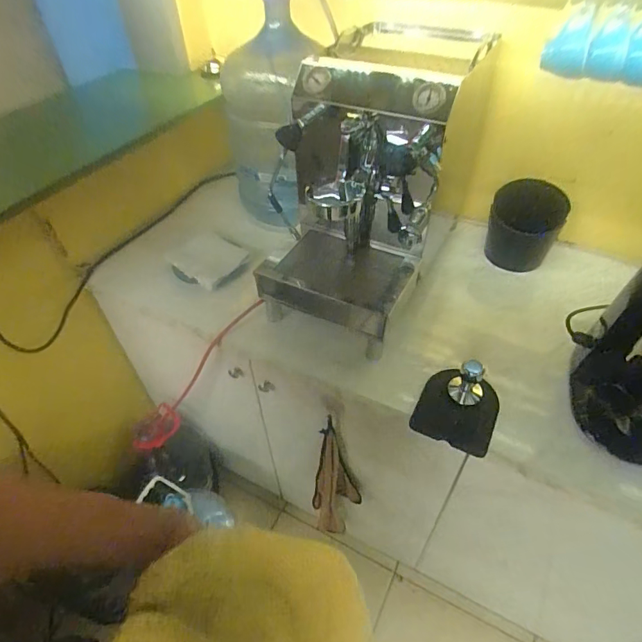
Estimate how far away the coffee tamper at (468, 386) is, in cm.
74.7
